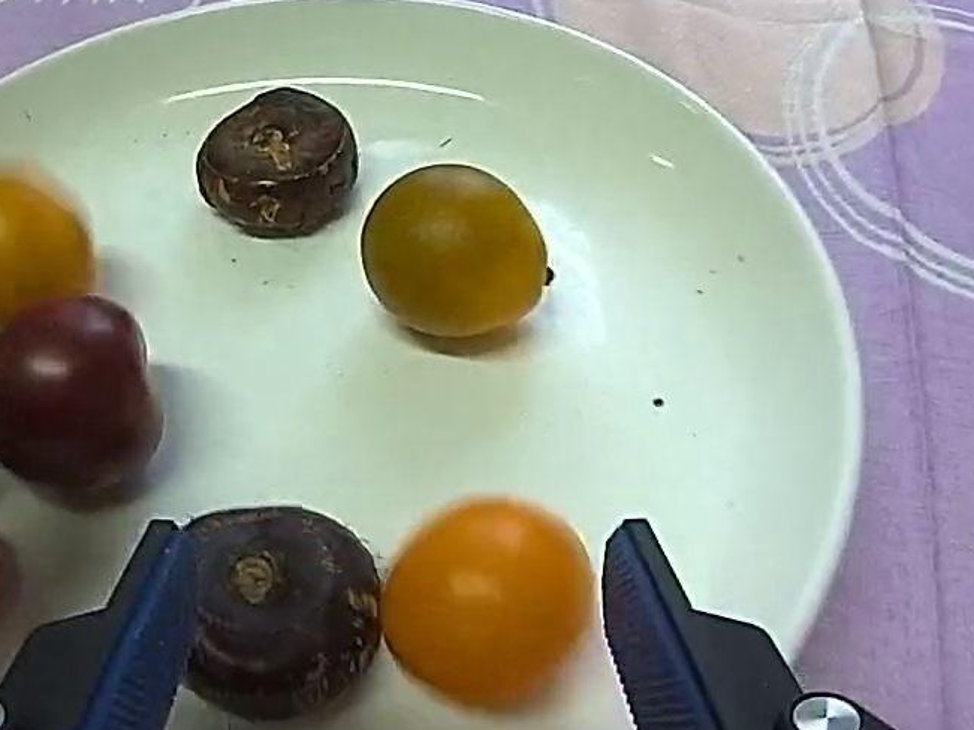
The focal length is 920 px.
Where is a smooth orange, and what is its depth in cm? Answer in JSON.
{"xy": [485, 600], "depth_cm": 13.7}
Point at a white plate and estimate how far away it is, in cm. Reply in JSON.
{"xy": [684, 385], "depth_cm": 20.1}
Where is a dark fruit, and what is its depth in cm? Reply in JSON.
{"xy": [286, 642], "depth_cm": 14.5}
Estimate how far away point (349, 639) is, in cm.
14.8
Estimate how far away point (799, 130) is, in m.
0.261
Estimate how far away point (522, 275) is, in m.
0.199
